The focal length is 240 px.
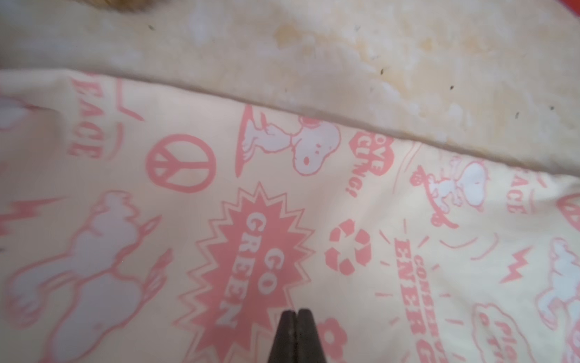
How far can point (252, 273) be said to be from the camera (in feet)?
0.374

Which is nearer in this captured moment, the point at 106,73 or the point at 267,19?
the point at 106,73

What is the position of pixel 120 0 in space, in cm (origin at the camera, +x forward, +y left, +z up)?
(11.9, 8.2, 8.2)

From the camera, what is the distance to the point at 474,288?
4.95 inches

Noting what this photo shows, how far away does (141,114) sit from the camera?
0.114 metres

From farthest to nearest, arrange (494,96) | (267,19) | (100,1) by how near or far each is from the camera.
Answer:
(494,96), (267,19), (100,1)

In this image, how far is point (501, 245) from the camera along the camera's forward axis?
0.136 m

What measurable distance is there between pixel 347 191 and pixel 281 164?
0.040 m

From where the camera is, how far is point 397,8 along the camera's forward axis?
18.9cm

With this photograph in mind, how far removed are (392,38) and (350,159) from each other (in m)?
0.107

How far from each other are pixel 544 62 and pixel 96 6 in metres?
0.359

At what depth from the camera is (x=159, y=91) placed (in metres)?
0.119

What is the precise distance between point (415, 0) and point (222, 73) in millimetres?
173

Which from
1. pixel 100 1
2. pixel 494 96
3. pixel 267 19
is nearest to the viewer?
pixel 100 1

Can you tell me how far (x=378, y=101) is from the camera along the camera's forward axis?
0.163 metres

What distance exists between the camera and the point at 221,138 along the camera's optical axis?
4.82 inches

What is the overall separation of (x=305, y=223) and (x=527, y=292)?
12.9cm

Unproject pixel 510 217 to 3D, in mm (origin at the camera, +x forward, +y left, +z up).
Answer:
(145, -139, -21)

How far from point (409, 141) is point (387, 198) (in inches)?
1.66

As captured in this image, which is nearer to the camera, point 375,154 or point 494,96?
point 375,154

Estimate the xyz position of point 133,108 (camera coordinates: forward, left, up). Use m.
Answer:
(0.113, 0.073, 0.032)

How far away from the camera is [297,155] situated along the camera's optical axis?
132 millimetres

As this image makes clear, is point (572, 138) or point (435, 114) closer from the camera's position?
point (435, 114)
